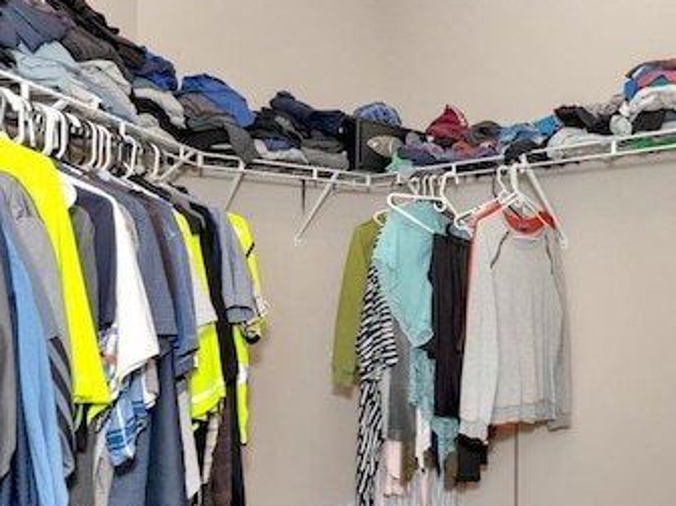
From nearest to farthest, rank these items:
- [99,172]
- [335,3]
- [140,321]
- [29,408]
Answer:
[29,408] < [140,321] < [99,172] < [335,3]

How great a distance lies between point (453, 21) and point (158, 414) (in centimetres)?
217

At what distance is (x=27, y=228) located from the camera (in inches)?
33.3

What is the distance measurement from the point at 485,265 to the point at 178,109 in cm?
116

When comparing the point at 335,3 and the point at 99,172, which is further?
the point at 335,3

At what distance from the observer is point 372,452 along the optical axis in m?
2.07

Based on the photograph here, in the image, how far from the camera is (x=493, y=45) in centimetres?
225

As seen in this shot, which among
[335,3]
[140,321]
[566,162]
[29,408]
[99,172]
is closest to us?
[29,408]

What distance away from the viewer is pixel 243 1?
2.45 metres

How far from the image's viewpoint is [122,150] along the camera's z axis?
160cm

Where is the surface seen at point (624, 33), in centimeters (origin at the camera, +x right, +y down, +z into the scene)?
(105, -80, 173)

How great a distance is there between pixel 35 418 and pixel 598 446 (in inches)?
69.6

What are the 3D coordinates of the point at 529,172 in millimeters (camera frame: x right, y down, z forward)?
(729, -304, 1862)

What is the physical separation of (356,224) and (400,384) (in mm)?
1030

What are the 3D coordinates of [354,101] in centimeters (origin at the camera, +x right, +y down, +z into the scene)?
(11, -82, 282)

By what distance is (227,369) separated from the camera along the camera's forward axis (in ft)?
4.61

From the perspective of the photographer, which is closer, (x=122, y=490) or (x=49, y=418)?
(x=49, y=418)

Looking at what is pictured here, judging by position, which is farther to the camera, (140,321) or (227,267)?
(227,267)

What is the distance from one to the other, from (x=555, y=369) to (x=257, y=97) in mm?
1761

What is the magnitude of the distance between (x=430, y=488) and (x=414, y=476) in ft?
0.32

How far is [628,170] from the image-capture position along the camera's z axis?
1.70 meters

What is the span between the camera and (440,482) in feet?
7.10

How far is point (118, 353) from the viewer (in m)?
0.98
